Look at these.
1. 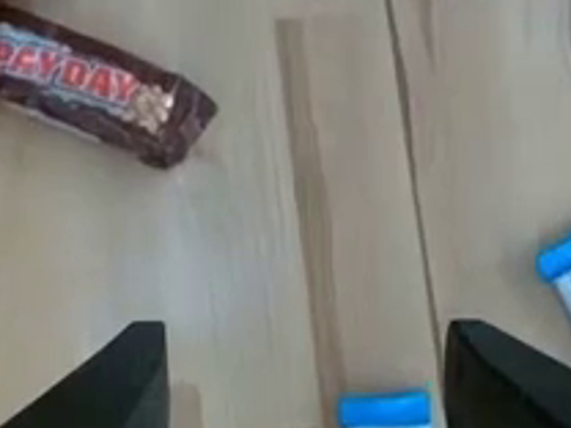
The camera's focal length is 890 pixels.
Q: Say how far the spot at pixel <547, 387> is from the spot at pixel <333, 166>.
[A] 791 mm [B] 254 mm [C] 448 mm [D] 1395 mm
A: B
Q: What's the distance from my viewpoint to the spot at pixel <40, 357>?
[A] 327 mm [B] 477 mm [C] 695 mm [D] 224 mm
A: A
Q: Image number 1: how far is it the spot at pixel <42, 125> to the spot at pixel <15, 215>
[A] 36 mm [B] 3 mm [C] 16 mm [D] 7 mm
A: A
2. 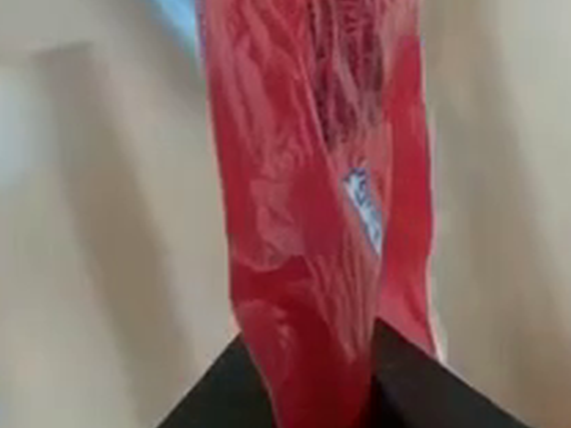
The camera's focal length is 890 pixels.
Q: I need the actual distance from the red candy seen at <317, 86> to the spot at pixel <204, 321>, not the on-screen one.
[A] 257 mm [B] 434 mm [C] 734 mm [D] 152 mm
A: D
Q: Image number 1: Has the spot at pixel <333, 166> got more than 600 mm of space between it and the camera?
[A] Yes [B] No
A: B
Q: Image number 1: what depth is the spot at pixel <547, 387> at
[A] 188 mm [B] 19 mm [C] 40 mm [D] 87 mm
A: D
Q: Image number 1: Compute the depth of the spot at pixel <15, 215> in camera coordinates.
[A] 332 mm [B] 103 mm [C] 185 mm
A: A
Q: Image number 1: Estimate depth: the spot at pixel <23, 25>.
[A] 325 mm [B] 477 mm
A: A
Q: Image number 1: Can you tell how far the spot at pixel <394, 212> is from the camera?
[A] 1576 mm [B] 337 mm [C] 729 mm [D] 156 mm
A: B
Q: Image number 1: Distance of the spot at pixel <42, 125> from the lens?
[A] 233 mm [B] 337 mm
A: B
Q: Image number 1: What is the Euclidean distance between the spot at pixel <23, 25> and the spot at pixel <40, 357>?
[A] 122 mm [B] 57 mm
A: A
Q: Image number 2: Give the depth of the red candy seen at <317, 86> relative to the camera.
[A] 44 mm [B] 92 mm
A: B
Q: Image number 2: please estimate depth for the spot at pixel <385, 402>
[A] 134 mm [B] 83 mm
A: B
